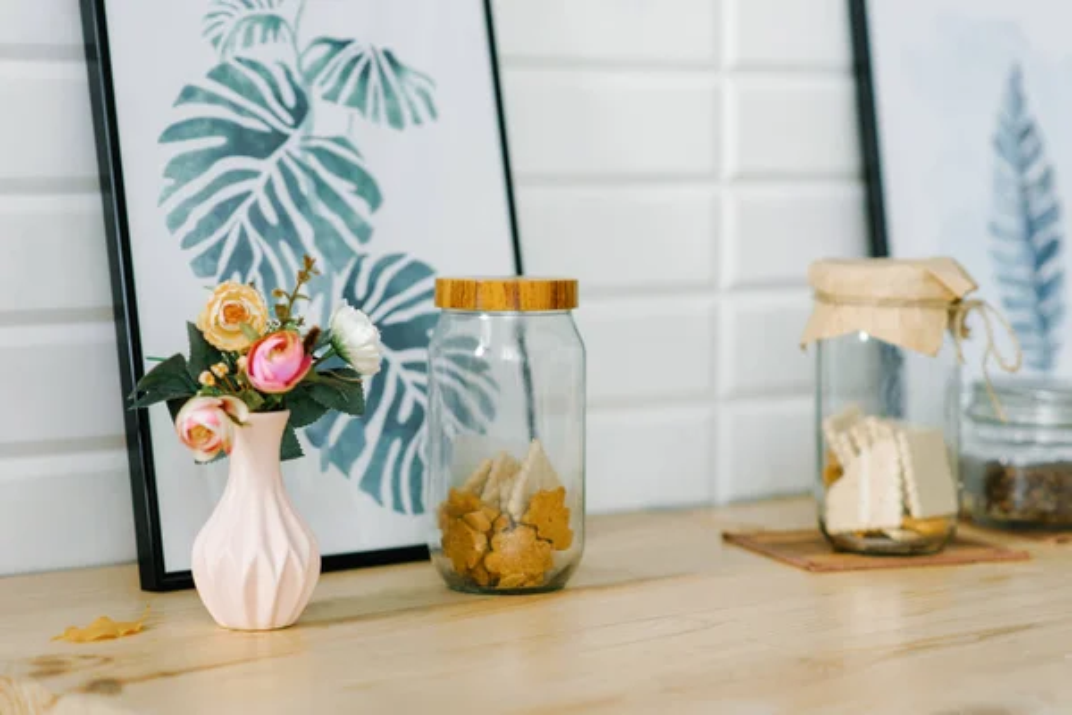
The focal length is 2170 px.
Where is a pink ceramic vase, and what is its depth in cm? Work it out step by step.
Position in the image: (256, 538)
Opposite edges: (254, 630), (259, 413)
Size in pixels = √((259 - 254)² + (630 - 413)²) = 217 px
True size ≈ 11.9 cm
Depth = focal length × true size / size in pixels = 2170 × 11.9 / 217 = 119.0 cm
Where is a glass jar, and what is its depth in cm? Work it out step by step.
Position in the image: (506, 433)
Opposite edges: (506, 279), (506, 590)
Size in pixels = 590 - 279 = 311 px
True size ≈ 18.7 cm
Depth = focal length × true size / size in pixels = 2170 × 18.7 / 311 = 130.5 cm
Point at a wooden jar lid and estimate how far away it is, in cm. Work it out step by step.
Position in the image: (506, 294)
Opposite edges: (436, 294), (576, 295)
Size in pixels = √((576 - 436)² + (295 - 294)²) = 140 px
True size ≈ 8.2 cm
Depth = focal length × true size / size in pixels = 2170 × 8.2 / 140 = 127.1 cm
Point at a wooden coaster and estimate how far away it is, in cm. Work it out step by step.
Position in the image: (837, 562)
Opposite edges: (722, 537), (1026, 558)
Size in pixels = √((1026 - 722)² + (558 - 537)²) = 305 px
True size ≈ 19.8 cm
Depth = focal length × true size / size in pixels = 2170 × 19.8 / 305 = 140.9 cm
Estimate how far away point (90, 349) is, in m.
1.346
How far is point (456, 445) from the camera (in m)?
1.314
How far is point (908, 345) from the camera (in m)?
1.395
